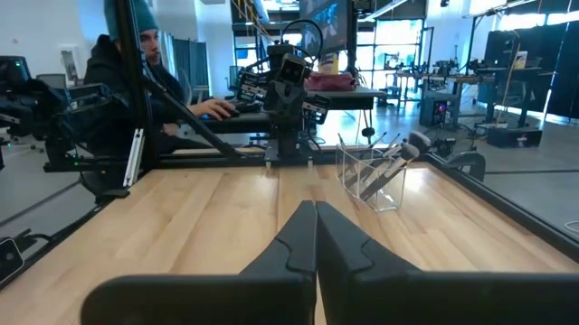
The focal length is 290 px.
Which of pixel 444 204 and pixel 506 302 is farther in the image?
pixel 444 204

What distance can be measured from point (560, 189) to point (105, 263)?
334.3cm

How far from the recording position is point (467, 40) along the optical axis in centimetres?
451.9

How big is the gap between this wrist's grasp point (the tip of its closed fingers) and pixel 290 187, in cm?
52.1

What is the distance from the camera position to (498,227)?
0.458 meters

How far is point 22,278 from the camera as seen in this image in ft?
1.231

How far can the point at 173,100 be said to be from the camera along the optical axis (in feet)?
2.377

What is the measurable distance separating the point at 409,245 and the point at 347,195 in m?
0.178

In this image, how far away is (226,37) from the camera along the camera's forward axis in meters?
4.872

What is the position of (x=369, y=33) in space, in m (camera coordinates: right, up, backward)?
(1.284, 2.022, -4.519)

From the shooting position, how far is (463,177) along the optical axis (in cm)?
61.5

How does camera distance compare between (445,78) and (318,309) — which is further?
(445,78)

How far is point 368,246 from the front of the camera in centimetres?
7.1

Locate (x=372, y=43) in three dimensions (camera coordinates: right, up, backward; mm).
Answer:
(1336, 1881, -4555)

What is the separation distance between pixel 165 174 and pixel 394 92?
4587 mm

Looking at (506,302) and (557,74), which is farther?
(557,74)

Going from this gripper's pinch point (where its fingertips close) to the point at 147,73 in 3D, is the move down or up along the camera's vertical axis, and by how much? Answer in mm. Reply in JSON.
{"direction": "up", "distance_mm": 237}

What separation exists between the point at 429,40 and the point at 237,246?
5080 millimetres

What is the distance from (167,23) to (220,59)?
3.123 feet

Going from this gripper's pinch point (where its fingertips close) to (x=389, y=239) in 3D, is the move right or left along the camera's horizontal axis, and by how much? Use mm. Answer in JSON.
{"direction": "right", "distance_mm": 143}

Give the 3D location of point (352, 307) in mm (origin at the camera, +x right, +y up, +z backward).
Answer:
(14, -31, -63)

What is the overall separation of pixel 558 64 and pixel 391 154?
522.3cm

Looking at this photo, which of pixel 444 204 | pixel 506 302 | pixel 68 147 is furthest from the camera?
pixel 68 147

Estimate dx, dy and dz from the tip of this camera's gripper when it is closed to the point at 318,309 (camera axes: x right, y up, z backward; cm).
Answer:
(2.4, -13.9, -20.8)

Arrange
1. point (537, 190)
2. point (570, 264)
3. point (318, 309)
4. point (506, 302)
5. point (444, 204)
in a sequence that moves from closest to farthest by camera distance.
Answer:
point (506, 302)
point (318, 309)
point (570, 264)
point (444, 204)
point (537, 190)

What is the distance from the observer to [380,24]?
4.491 metres

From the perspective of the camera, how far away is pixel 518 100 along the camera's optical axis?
12.951 ft
